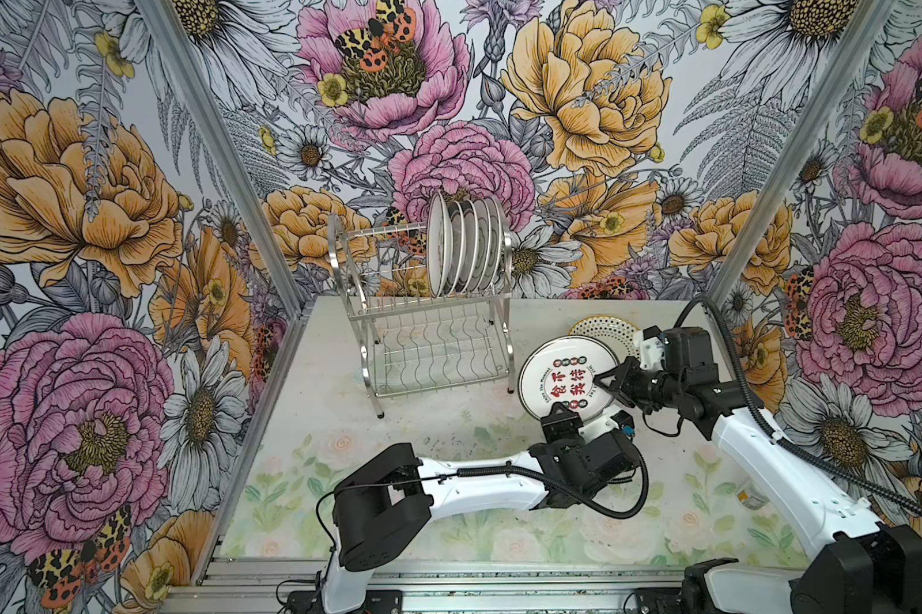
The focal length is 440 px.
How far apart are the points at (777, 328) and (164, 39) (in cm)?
134.6
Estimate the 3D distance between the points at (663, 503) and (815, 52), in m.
0.90
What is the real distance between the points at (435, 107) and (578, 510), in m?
0.86
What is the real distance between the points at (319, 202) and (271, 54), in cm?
30.1
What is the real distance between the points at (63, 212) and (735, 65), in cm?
111.6
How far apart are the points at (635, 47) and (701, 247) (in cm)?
53.5
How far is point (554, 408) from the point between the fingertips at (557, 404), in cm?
2.0
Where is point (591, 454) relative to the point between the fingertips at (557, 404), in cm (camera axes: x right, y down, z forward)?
1.6, 4.2, -20.4
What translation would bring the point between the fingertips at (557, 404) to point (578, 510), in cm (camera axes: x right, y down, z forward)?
5.1, 21.9, 5.1
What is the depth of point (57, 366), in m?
0.58
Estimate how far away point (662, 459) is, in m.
0.94
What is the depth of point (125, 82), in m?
0.68
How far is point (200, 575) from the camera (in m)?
0.84
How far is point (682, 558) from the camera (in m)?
0.81
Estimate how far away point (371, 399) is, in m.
0.95
